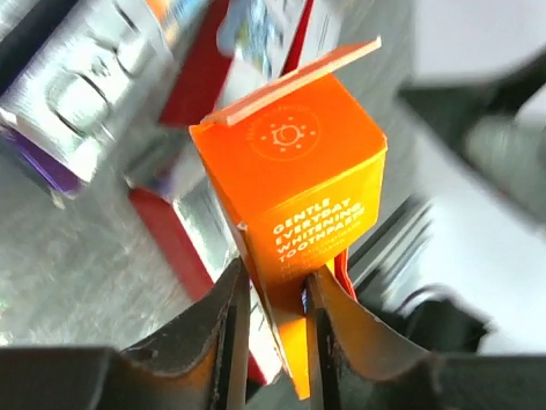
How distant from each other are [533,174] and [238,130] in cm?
16.4

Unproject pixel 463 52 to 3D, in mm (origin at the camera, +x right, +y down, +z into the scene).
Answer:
(269, -215, 633)

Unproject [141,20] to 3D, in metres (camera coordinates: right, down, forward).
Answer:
(-0.063, -0.089, 0.221)

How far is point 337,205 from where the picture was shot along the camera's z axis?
106mm

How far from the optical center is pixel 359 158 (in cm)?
10.0

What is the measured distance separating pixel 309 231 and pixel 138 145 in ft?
0.641

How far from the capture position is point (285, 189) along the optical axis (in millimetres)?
99

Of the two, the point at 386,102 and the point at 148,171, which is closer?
the point at 148,171

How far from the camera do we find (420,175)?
740mm

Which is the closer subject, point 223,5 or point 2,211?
point 2,211

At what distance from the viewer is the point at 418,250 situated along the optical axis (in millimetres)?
766

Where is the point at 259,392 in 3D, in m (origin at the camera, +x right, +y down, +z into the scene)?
(-0.012, 0.172, 0.415)

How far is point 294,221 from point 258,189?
0.038ft

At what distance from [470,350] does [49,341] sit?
1.275 ft

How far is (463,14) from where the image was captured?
2.016 ft

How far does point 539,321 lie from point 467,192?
0.260 metres

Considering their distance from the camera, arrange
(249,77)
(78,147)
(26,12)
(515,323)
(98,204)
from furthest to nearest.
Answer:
(515,323), (249,77), (98,204), (78,147), (26,12)

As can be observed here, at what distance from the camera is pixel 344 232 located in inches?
4.61

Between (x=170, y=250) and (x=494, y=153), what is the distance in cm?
19.6

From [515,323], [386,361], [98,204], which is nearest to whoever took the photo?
[386,361]

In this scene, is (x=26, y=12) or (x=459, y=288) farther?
(x=459, y=288)

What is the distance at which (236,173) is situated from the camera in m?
0.102

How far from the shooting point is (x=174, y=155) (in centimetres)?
27.8
